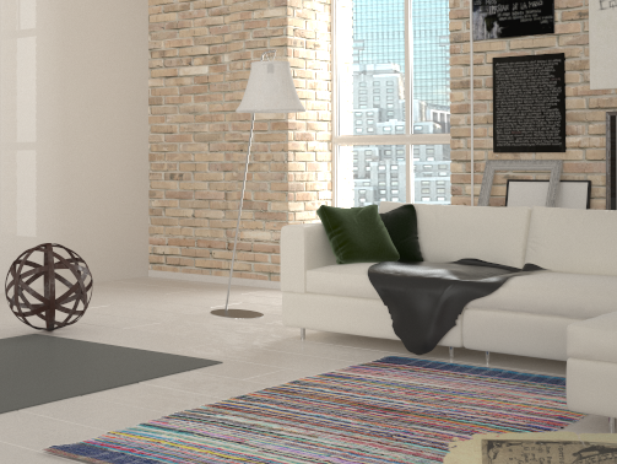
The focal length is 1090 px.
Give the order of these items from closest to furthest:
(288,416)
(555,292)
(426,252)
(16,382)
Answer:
(288,416) < (16,382) < (555,292) < (426,252)

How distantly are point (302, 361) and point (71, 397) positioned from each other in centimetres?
146

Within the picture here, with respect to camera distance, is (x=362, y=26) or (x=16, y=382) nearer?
(x=16, y=382)

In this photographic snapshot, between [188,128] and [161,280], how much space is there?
1.37 metres

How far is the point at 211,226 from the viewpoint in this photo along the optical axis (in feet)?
31.5

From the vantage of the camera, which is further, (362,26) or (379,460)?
(362,26)

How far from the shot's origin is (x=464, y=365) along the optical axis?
19.2 ft

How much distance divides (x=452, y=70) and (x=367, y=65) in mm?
1333

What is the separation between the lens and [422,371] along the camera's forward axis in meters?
5.71

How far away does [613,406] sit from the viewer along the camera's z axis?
446 cm

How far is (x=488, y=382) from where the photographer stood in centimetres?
548

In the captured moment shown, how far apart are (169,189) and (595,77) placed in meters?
3.88

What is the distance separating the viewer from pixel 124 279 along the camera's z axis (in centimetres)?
974

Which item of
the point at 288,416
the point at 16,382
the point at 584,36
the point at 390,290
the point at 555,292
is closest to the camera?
the point at 288,416

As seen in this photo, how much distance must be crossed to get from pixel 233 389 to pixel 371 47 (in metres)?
4.93

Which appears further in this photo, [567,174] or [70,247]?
[70,247]

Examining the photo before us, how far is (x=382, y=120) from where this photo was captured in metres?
9.39

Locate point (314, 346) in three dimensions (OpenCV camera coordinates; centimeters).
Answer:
(2, 65, 638)

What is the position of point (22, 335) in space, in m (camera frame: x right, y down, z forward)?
(-1.70, 0.63, 6.46)

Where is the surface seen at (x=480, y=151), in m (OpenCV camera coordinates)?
(1.21, -0.59, 8.16)

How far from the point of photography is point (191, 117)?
380 inches

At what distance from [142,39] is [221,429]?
20.1 ft

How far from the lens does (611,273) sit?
6288 millimetres
